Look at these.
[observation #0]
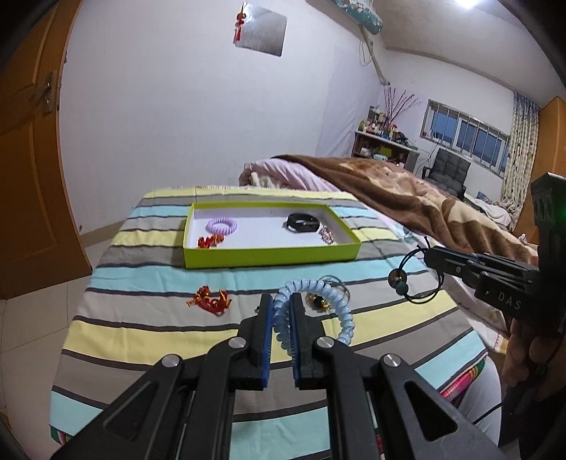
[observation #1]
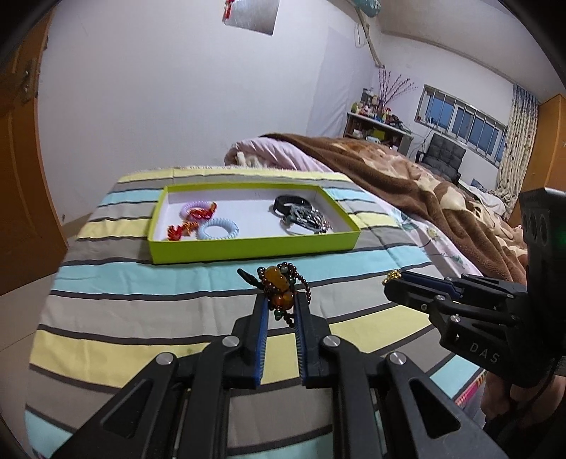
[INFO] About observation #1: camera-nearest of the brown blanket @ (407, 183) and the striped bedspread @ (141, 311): The striped bedspread
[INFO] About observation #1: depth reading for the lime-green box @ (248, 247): 25.3 centimetres
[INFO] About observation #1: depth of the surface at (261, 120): 146.9 centimetres
